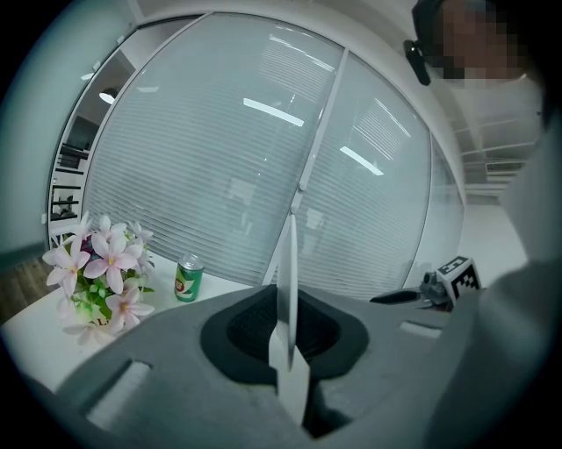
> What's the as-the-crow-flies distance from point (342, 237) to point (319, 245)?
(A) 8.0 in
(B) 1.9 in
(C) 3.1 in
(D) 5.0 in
D
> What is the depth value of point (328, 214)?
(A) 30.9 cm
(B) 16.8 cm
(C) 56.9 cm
C
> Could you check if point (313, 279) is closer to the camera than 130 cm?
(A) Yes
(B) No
A
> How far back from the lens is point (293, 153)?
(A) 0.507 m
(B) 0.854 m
A
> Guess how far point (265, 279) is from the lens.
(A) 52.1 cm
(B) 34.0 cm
A
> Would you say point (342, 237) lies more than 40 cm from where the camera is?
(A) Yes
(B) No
A
